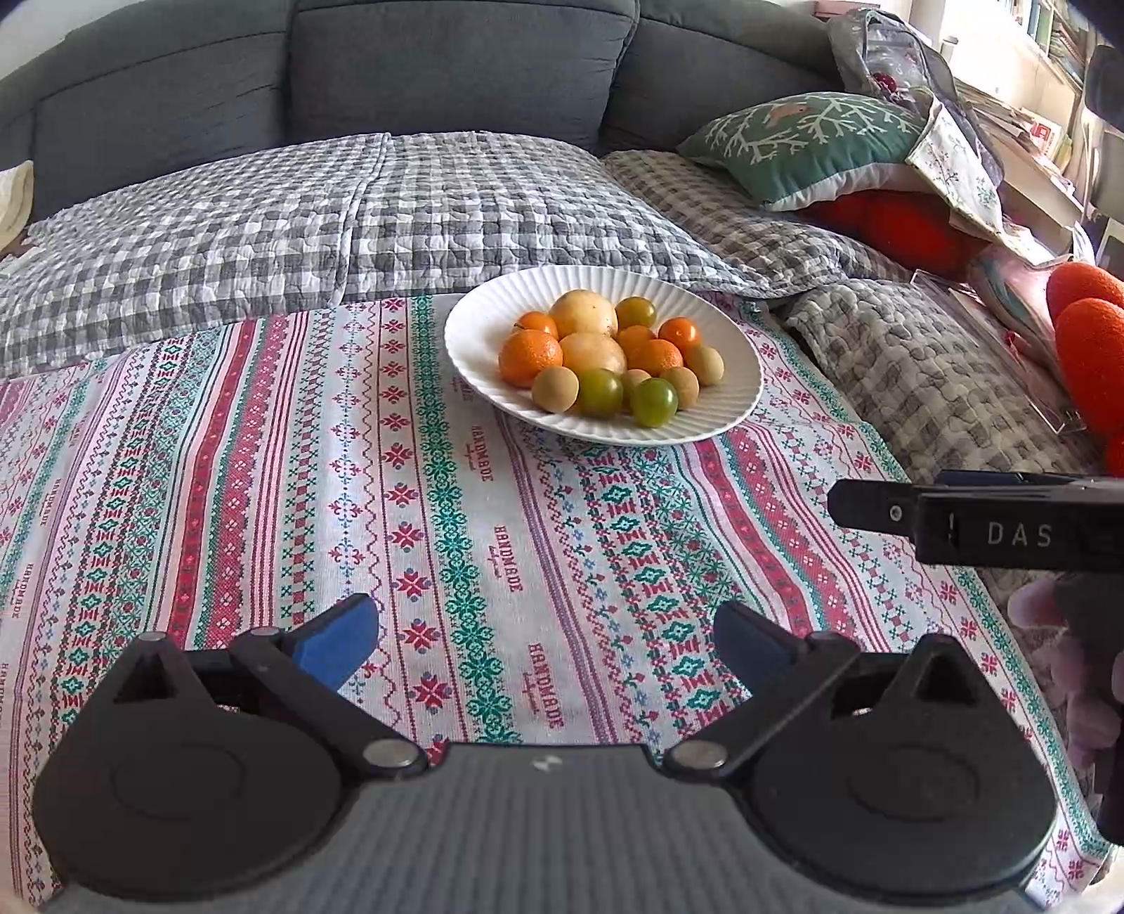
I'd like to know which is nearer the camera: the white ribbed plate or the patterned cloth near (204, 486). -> patterned cloth
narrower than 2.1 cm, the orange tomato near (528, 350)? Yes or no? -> No.
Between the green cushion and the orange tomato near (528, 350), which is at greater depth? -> green cushion
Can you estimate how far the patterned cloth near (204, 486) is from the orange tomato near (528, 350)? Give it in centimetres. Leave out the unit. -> 20.8
